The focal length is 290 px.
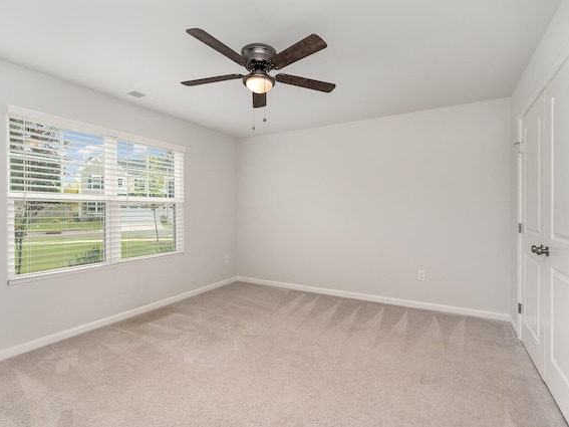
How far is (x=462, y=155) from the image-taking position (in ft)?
11.1

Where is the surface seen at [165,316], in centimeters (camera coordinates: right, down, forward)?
(-139, 121, 336)

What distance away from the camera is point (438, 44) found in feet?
7.08

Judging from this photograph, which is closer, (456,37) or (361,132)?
(456,37)

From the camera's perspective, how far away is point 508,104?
3.16m

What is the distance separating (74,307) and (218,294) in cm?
178

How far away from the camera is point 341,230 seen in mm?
4133

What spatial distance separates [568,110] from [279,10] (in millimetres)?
1820

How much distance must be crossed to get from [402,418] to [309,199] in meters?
3.07

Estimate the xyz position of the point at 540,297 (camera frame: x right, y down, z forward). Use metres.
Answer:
(1.93, 0.63, 2.13)

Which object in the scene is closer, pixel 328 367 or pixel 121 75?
pixel 328 367

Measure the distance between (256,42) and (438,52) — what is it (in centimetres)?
145

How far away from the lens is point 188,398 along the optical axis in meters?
1.91

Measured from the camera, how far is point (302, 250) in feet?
14.6

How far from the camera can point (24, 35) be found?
2084 millimetres

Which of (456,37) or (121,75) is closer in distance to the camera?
(456,37)

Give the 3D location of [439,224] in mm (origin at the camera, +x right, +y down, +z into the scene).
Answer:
(1918, 136, 3523)

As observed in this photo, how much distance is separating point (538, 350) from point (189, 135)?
439cm

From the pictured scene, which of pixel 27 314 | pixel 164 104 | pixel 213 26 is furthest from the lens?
pixel 164 104

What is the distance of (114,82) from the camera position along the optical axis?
283 cm

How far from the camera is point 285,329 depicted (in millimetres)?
3016

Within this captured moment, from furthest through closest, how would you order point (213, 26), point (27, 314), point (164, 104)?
point (164, 104), point (27, 314), point (213, 26)

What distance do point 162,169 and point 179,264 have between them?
1318 millimetres
